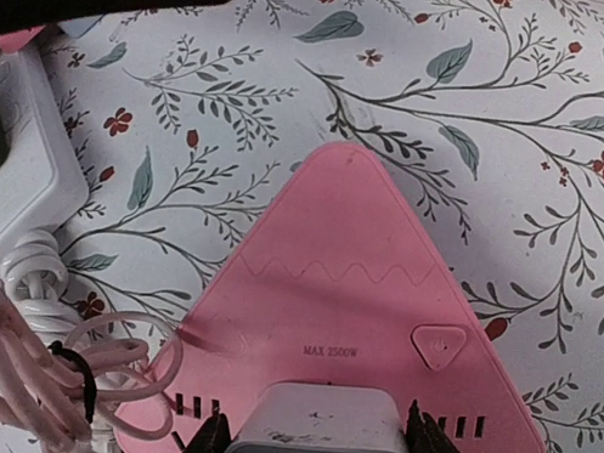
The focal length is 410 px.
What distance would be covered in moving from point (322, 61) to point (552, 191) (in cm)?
12.2

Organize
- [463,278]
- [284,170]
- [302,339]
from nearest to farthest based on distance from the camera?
[302,339] → [463,278] → [284,170]

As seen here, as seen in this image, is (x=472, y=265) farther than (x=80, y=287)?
No

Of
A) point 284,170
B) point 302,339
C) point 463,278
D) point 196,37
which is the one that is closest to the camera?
point 302,339

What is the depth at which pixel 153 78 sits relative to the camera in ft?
0.666

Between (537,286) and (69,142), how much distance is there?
234 millimetres

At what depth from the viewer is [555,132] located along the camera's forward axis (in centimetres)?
16.2

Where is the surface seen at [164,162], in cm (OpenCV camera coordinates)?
(-6.5, -3.0, 18.9)

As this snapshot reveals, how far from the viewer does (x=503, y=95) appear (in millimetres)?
171

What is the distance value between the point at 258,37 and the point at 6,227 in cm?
15.7

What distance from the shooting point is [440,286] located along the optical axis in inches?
4.58

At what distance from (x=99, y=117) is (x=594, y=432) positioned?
286 mm

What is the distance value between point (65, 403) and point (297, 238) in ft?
0.259

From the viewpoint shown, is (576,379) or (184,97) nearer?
(576,379)

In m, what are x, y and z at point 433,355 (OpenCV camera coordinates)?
(0.039, 0.038, 0.115)

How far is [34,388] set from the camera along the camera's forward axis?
0.069 metres

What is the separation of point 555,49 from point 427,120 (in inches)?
3.44

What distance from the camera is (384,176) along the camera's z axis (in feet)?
0.398

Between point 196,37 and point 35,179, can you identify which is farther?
point 196,37

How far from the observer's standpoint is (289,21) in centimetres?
19.8

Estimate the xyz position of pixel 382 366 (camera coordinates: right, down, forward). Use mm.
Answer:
(24, 42, 117)

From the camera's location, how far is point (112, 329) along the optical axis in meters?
0.173

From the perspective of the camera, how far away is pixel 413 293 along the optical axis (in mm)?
118
